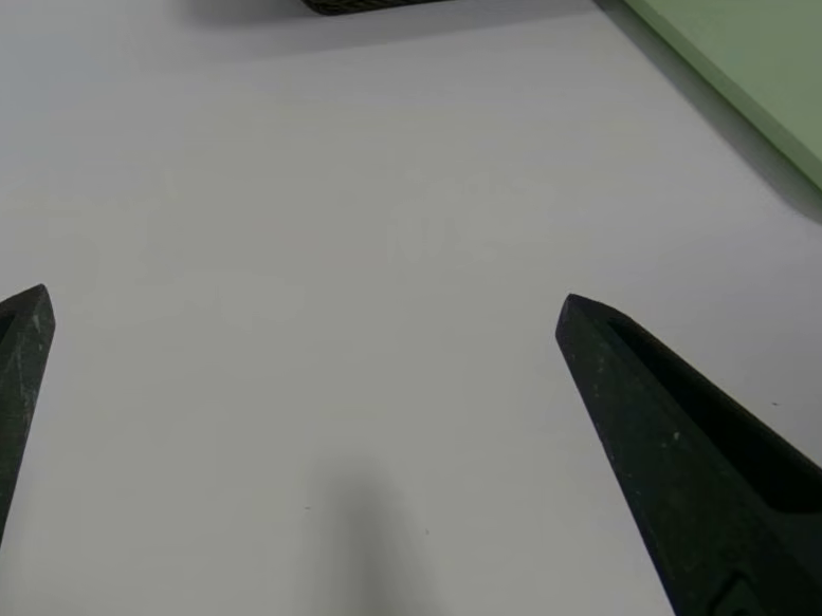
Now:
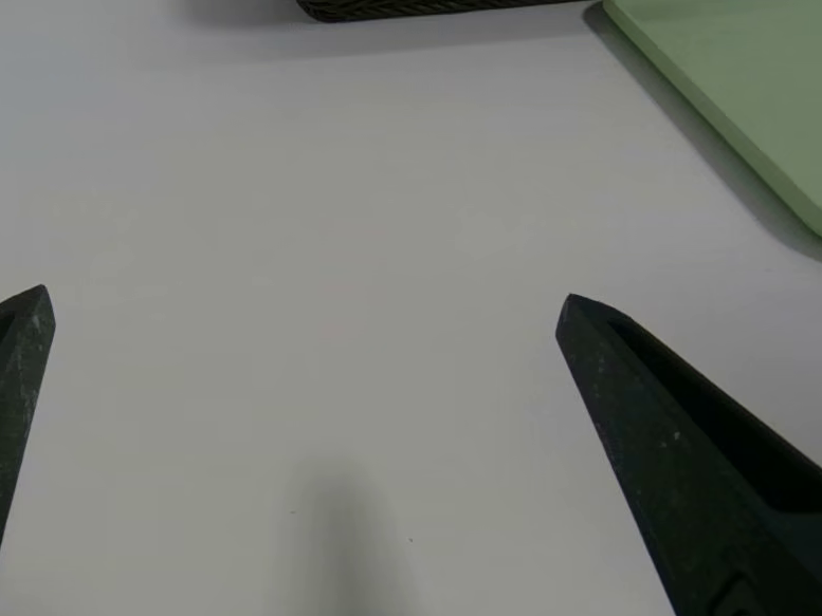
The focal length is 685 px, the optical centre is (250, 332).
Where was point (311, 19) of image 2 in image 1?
[313, 13]
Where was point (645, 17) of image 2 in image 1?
out of view
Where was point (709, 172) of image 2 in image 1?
[723, 146]
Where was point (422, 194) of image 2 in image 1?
[429, 183]
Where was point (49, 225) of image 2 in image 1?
[58, 232]
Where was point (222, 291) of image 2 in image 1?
[231, 289]
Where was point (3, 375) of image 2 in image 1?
on the gripper
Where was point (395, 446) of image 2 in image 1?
[408, 437]
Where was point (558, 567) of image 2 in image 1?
[576, 554]
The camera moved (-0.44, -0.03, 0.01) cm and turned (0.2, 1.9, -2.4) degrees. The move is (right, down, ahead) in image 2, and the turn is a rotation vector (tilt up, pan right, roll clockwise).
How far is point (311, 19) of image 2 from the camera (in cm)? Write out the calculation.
Match in image 1: (313, 13)
Lens distortion: small
Corrected for the turn = (313, 13) rotated by (-0.2, -1.9, 2.4) degrees = (303, 19)
Shift in x = 303 - 311 = -8 px, too small to triangulate
Estimated depth ≈ 44.1 cm
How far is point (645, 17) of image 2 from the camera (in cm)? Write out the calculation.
Match in image 1: out of view, so can't triangulate
Estimated depth ≈ 39.4 cm
